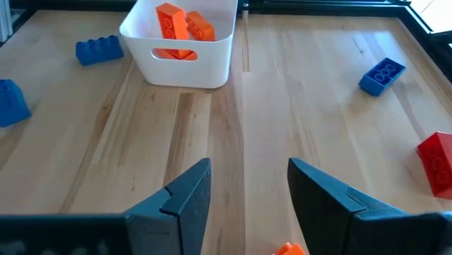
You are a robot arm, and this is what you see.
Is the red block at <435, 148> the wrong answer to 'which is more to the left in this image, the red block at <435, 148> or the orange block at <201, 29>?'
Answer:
Yes
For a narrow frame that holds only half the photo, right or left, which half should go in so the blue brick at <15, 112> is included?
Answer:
Left
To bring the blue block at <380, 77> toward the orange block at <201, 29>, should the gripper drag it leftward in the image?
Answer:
Yes
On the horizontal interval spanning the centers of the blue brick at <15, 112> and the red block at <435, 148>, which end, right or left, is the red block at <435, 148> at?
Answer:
Right
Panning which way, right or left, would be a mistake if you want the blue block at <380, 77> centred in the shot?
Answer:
Left
